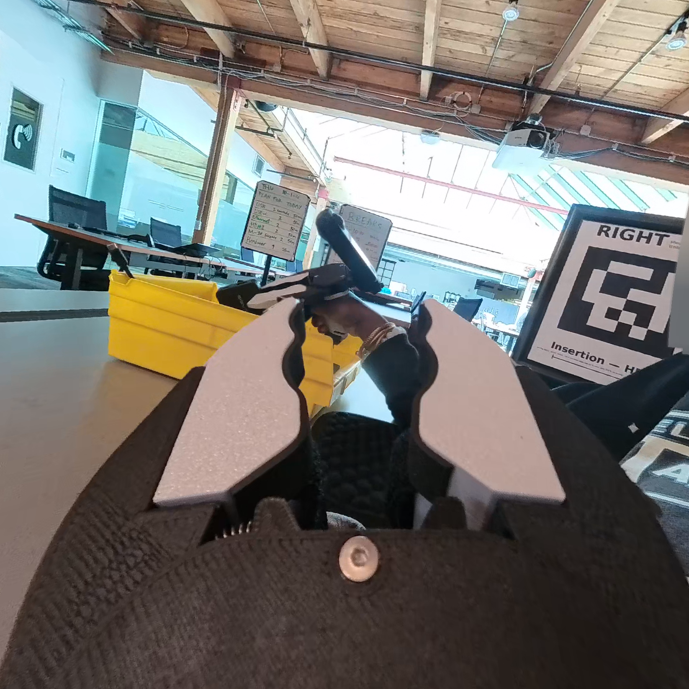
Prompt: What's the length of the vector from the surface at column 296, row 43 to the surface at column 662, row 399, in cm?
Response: Close to 423.0 centimetres.

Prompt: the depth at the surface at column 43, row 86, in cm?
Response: The camera is 398.9 centimetres from the surface at column 43, row 86.

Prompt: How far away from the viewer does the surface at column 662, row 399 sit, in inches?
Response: Somewhere near 10.7 inches.

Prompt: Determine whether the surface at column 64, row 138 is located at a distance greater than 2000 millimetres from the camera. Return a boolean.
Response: true

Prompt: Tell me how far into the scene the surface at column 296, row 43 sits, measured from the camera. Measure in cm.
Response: The surface at column 296, row 43 sits about 317.5 centimetres away.

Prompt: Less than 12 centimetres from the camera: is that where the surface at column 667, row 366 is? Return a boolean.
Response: false

